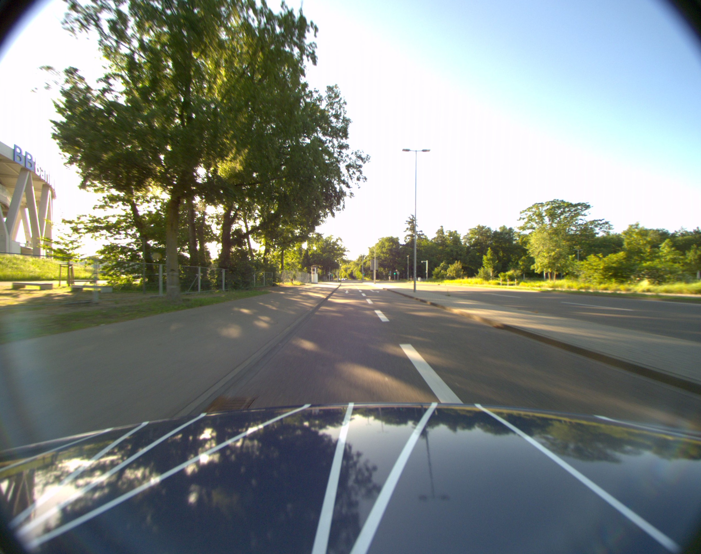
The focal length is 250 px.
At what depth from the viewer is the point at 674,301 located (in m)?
11.0

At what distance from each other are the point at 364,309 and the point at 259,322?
5467 mm

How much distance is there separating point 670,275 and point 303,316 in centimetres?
2709

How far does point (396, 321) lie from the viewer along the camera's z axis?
9.00 m

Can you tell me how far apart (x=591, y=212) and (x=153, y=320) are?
93204mm

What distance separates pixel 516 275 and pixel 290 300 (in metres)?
35.6

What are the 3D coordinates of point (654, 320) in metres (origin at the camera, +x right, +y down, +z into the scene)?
(9.47, 1.26, 7.71)

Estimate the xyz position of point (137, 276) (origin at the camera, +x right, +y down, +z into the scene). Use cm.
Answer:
(-1860, -27, 2134)

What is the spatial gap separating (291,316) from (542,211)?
86633mm

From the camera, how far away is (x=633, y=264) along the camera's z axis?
2063cm

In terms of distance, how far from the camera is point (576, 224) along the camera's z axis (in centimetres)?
6697

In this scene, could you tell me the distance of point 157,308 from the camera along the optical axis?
10096 mm

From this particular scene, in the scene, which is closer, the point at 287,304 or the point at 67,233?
the point at 287,304

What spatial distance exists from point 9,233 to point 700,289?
83.0m

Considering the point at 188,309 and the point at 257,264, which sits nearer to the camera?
the point at 188,309

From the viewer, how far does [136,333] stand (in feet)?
21.9

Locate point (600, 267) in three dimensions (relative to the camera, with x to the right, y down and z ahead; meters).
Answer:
(21.17, -1.00, 20.97)

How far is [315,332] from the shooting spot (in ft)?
25.6

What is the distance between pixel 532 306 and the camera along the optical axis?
37.4 ft

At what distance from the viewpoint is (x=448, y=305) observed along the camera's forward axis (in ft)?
38.4

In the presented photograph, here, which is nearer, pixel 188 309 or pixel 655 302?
pixel 188 309

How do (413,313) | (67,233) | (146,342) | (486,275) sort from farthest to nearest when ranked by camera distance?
(486,275), (67,233), (413,313), (146,342)

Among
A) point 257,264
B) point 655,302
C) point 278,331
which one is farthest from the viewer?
point 257,264
